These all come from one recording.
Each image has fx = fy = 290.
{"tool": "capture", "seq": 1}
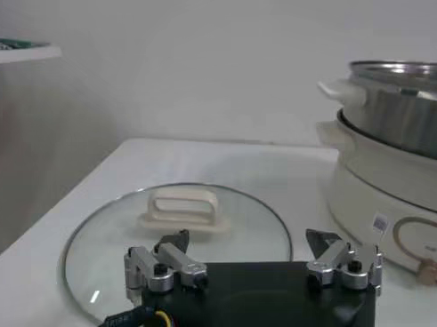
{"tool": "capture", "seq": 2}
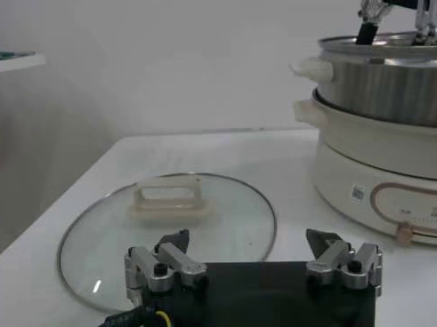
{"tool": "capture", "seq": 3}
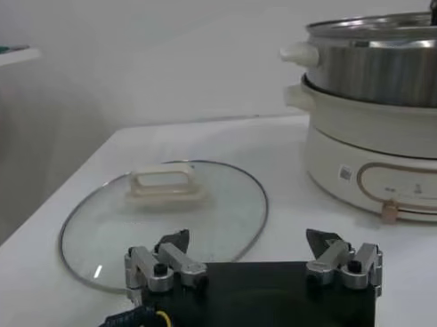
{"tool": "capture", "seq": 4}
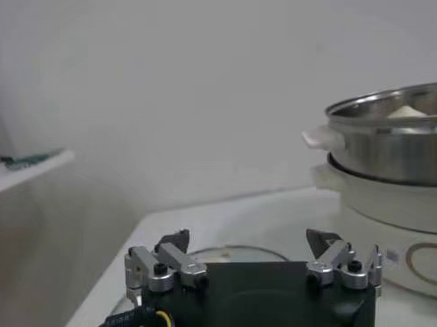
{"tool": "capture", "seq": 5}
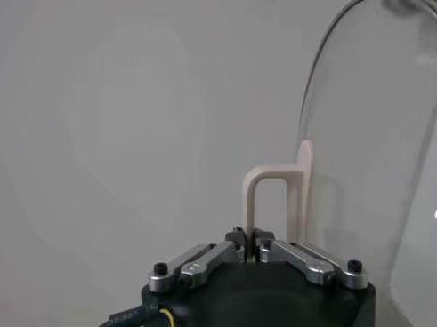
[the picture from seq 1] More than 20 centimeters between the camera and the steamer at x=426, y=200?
Yes

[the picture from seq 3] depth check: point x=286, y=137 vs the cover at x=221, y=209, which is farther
Point x=286, y=137

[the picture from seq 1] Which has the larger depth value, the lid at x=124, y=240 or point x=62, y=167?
Point x=62, y=167

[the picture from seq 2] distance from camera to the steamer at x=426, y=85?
Around 25.5 centimeters

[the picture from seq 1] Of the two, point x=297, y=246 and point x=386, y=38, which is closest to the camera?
Point x=297, y=246

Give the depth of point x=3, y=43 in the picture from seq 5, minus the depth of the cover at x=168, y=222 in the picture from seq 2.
13.5 centimeters

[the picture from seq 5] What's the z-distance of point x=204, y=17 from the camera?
Around 50.4 centimeters

